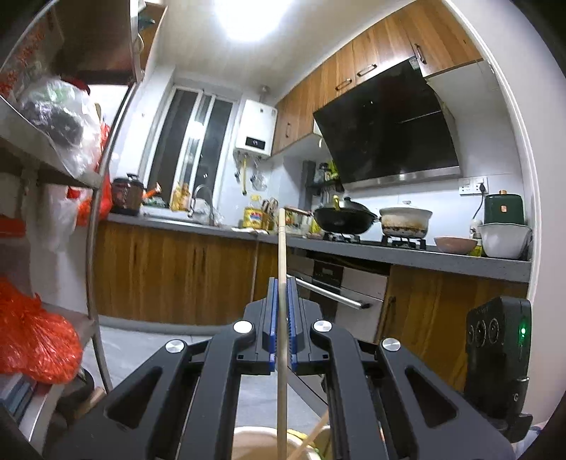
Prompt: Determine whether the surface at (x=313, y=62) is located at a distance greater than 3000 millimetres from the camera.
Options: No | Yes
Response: No

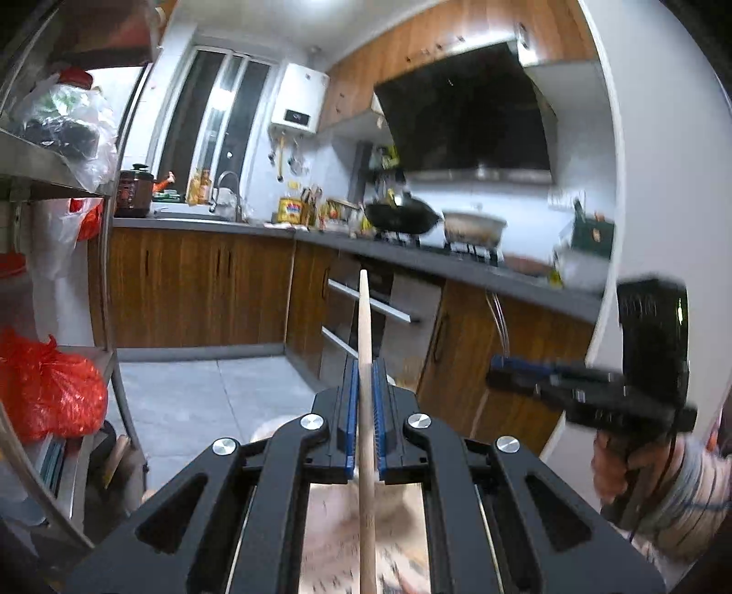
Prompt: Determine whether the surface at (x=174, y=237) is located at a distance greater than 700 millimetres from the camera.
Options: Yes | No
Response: Yes

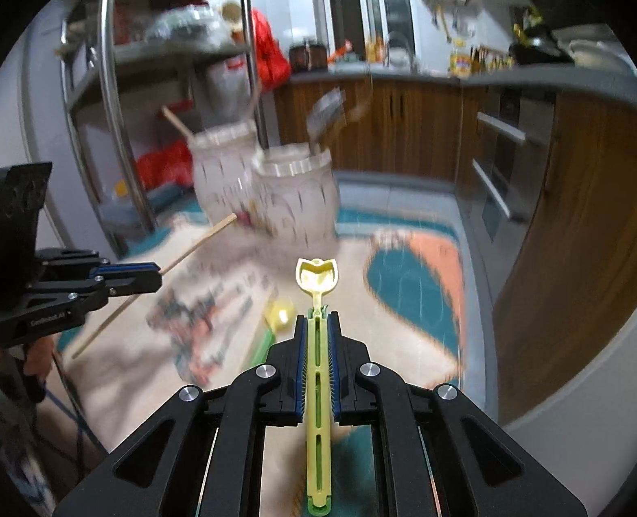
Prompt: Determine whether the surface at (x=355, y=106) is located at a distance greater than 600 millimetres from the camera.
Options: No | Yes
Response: Yes

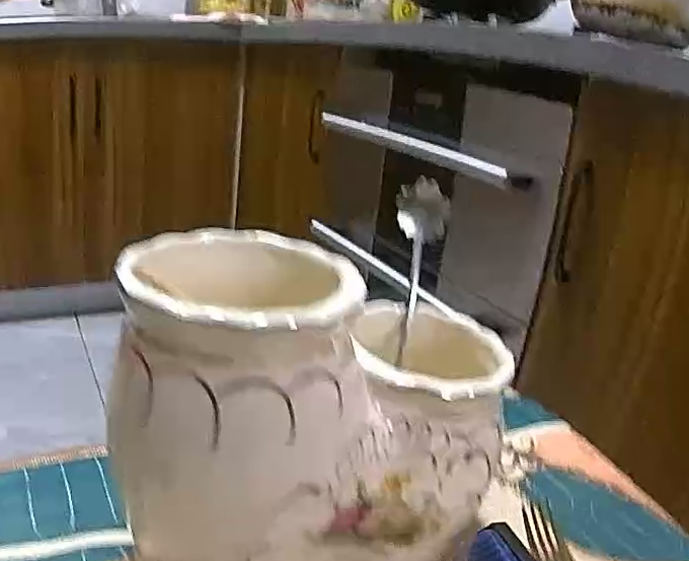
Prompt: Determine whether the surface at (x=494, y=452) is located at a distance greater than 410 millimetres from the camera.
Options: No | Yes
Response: No

